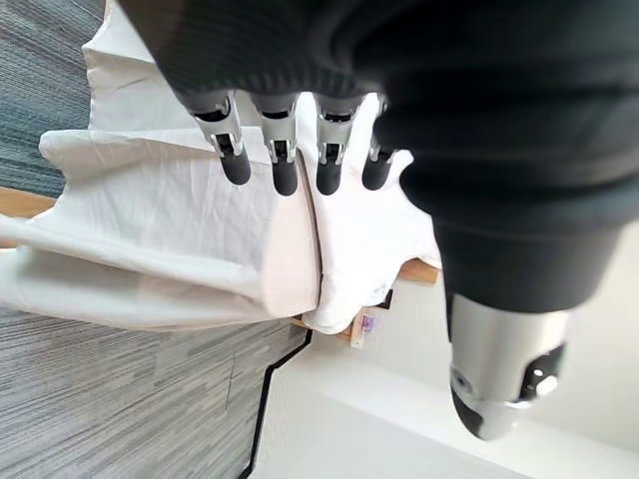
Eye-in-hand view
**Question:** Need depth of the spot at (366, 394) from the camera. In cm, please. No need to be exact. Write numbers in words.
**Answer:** one hundred ninety-nine centimetres

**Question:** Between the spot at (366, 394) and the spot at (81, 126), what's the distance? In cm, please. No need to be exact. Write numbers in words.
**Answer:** one hundred ninety-two centimetres

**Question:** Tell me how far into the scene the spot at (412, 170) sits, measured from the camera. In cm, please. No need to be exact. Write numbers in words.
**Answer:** eight centimetres

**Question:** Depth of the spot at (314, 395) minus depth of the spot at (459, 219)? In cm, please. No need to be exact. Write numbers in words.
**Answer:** one hundred eighty-seven centimetres

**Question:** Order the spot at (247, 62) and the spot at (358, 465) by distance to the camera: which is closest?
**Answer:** the spot at (247, 62)

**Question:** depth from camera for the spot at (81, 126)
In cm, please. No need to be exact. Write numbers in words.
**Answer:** seventy-one centimetres

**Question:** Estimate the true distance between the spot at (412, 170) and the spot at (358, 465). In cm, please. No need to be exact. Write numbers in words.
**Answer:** two hundred fifteen centimetres

